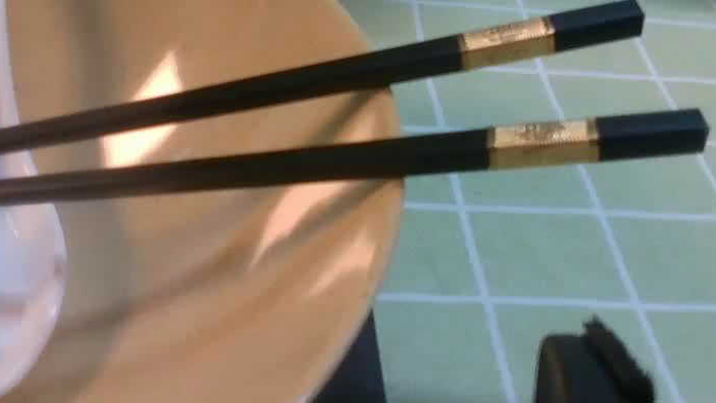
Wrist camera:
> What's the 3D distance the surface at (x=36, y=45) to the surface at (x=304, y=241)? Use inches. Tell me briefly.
distance from the surface at (x=36, y=45) to the surface at (x=304, y=241) is roughly 4.3 inches
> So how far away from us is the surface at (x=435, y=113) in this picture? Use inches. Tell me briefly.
The range from the camera to the surface at (x=435, y=113) is 13.8 inches.
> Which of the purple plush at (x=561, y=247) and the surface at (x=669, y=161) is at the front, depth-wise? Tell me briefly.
This photo doesn't show any purple plush.
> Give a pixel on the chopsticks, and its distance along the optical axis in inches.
(x=318, y=160), 7.1 inches
